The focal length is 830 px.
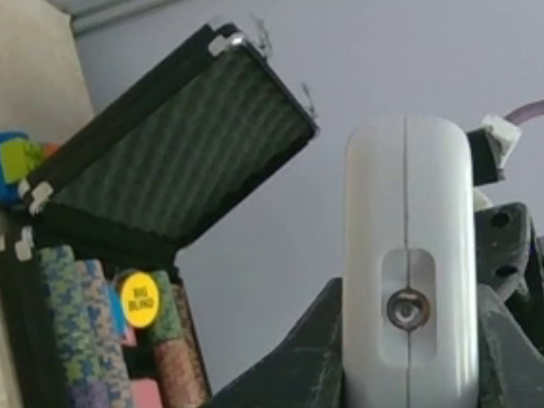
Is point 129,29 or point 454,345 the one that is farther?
point 129,29

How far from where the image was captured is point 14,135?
0.693m

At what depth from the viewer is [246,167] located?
2.823 ft

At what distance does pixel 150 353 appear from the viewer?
32.08 inches

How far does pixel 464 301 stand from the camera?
0.335 feet

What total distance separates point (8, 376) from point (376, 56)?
520 millimetres

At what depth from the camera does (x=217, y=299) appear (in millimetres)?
939

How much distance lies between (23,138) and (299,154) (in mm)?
331

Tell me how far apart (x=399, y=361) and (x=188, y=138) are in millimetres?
629

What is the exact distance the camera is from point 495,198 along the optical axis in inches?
34.53

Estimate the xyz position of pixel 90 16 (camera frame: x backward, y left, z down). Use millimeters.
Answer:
(-992, 202, -216)

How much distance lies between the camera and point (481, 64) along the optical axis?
0.903 meters

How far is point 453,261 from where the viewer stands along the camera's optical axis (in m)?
0.103

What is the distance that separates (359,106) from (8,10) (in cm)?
36.6

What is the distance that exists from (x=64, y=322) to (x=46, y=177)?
10.9cm

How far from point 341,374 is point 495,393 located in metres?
0.019

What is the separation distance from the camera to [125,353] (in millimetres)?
774

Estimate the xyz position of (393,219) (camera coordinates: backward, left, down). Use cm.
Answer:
(-10.5, -1.6, 0.2)

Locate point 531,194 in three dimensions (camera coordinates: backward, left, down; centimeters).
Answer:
(-87.4, -28.4, -1.1)
